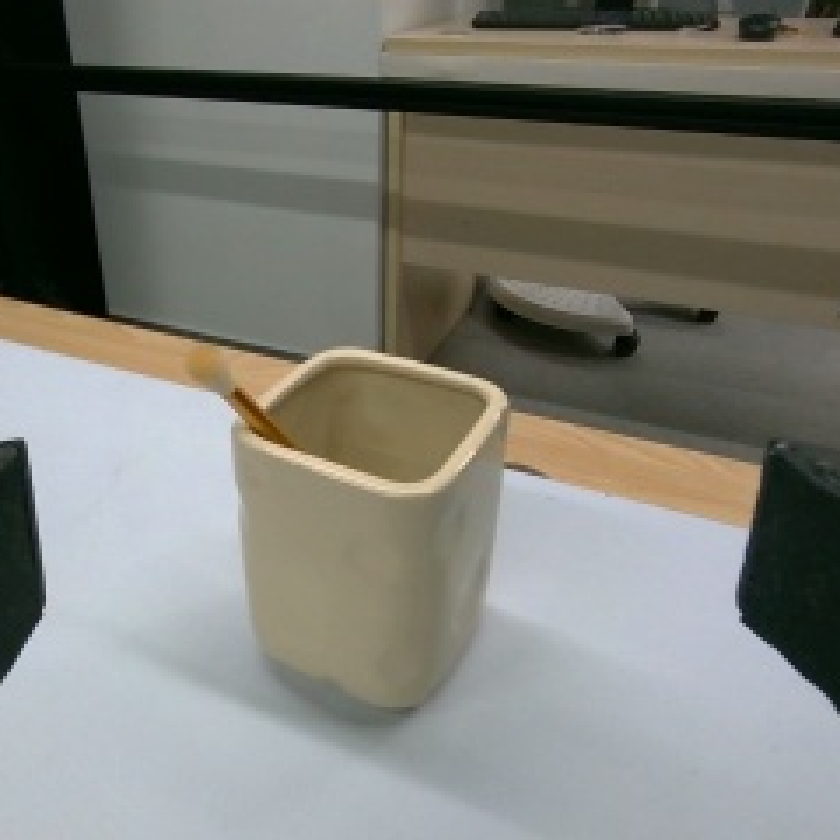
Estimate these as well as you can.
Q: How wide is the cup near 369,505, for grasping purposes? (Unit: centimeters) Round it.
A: Somewhere near 9 centimeters.
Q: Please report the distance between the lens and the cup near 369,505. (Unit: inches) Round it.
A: Roughly 9 inches.
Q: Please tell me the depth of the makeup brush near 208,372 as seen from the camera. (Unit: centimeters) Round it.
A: 24 centimeters or so.
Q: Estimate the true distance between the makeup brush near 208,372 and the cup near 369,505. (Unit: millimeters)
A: Looks like 65 millimeters.
